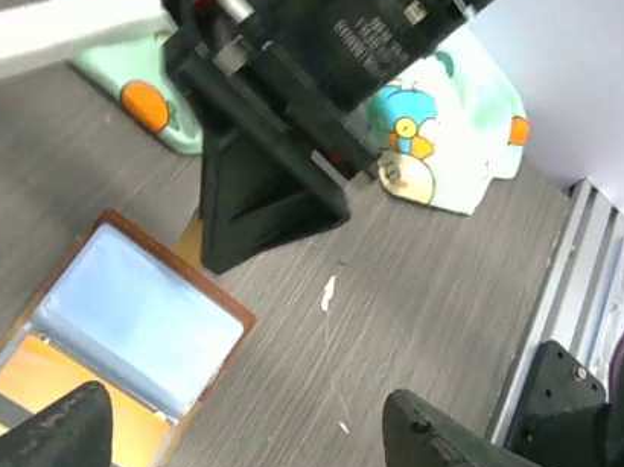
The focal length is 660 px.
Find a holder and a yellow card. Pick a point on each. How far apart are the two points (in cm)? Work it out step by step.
Holder: at (128, 333), depth ≈ 34.0 cm
Yellow card: at (43, 371), depth ≈ 31.7 cm
Gap in the image plane ≈ 4.1 cm
Depth gap = 34.0 − 31.7 = 2.3 cm
Straight-line distance = √(gap in the image plane² + depth gap²) = √(4.1² + 2.3²) = 4.7 cm
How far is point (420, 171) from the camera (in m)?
0.490
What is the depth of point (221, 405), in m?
0.374
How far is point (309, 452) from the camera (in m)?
0.390
